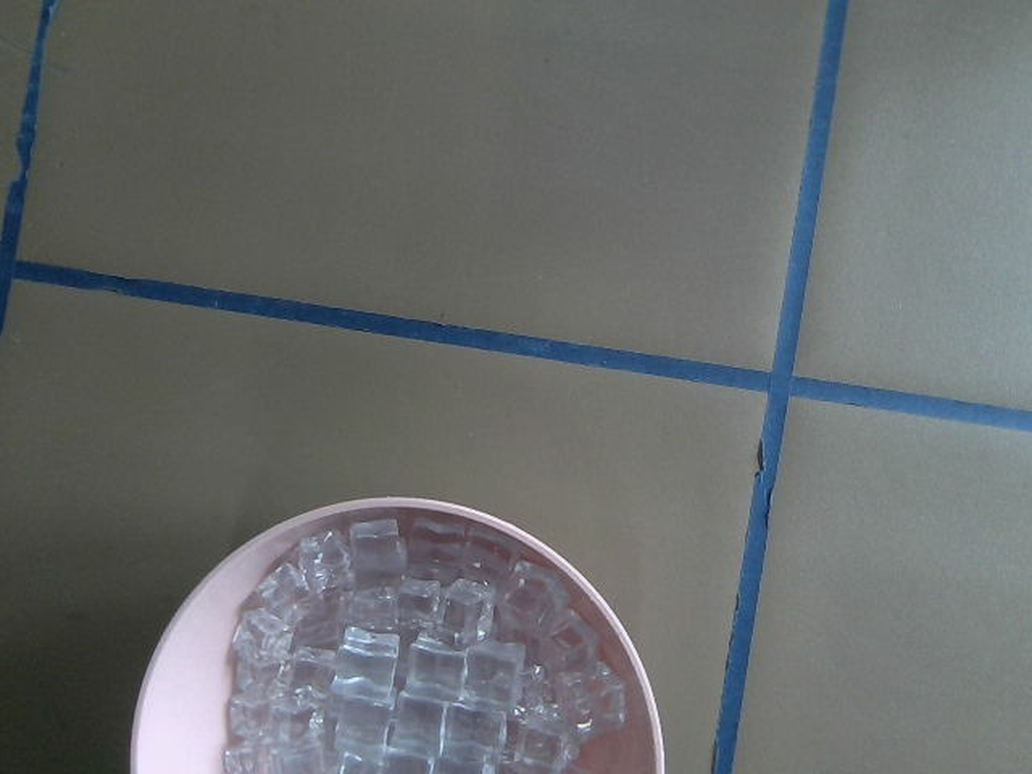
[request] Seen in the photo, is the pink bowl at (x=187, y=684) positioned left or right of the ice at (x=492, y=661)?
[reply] left
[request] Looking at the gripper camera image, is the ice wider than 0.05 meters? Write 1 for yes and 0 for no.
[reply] 0
